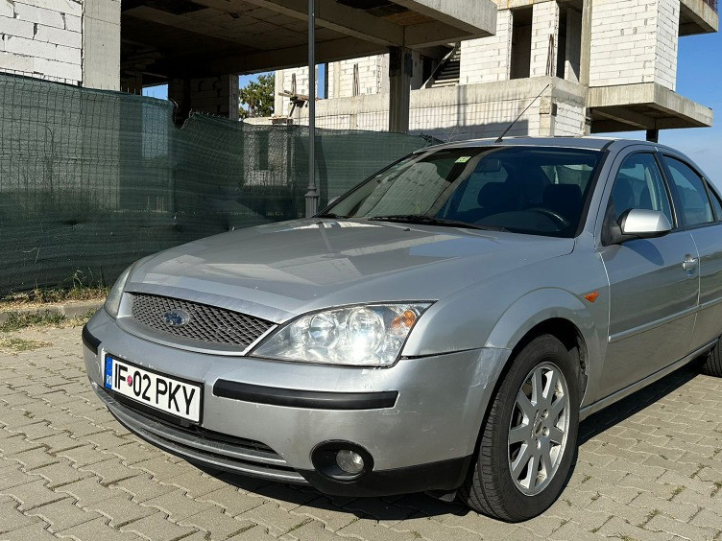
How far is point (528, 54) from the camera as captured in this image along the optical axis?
2840cm

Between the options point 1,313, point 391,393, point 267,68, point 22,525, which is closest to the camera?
point 391,393

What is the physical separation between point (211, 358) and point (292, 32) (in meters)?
13.7

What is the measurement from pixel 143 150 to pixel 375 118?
16.7 metres

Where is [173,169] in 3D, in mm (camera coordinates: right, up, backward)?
(-1959, 1062, -7716)

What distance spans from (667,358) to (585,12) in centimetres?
2124

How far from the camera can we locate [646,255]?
366 centimetres

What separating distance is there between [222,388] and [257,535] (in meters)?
0.63

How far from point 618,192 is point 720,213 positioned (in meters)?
1.81

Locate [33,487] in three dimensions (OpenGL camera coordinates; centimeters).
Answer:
(-137, -91, -314)

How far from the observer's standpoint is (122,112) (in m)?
7.28

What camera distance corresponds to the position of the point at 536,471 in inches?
116

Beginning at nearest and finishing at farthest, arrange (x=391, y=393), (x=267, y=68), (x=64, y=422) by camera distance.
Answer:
1. (x=391, y=393)
2. (x=64, y=422)
3. (x=267, y=68)

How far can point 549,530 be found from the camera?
2.84 metres

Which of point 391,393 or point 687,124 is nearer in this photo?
point 391,393

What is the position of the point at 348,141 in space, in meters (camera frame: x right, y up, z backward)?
(-0.16, 1.80, -10.16)

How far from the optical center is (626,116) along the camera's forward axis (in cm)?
2435

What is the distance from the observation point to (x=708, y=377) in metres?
5.38

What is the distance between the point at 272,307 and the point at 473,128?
62.3 ft

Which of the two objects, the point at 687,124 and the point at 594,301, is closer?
the point at 594,301

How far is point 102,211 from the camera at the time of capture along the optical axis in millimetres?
7165

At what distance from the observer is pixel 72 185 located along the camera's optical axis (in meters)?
6.91
